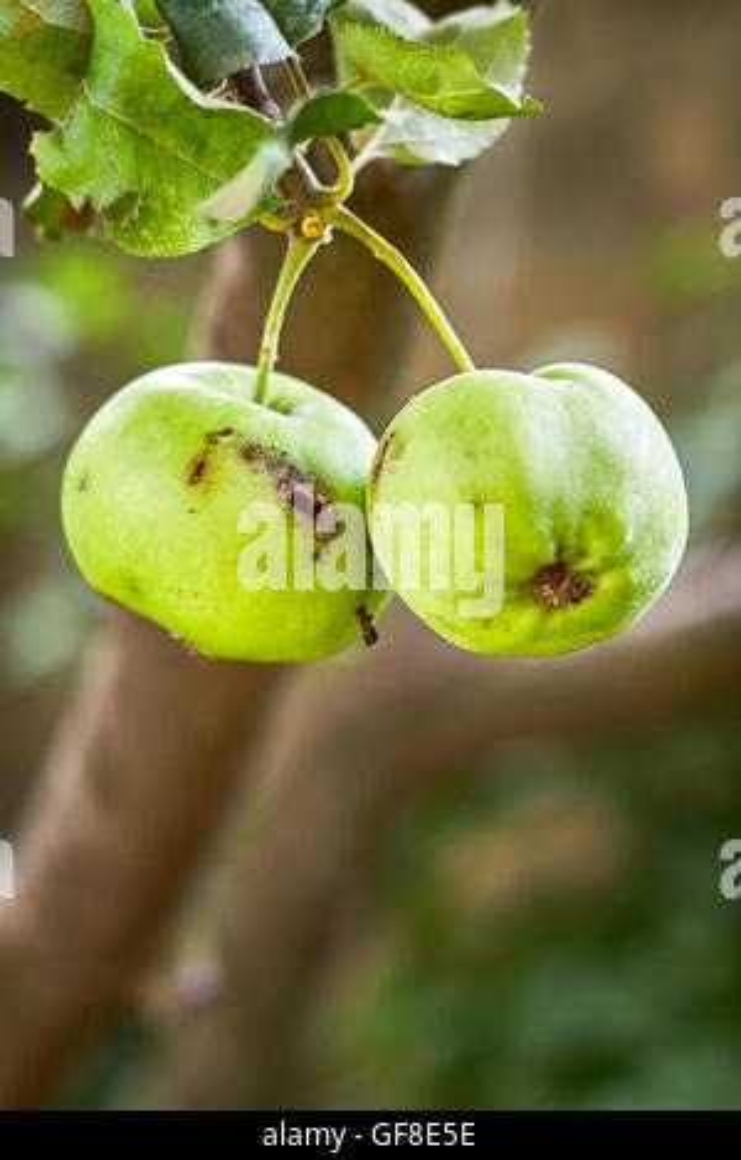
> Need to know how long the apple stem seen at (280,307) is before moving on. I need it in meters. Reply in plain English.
Maybe 0.027m.
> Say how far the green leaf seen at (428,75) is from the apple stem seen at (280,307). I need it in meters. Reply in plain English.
Approximately 0.048m.
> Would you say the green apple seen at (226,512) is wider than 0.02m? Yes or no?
Yes
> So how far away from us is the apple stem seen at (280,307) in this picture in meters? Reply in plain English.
Roughly 0.316m from the viewpoint.
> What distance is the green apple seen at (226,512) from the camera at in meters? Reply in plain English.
The green apple seen at (226,512) sits about 0.301m away.
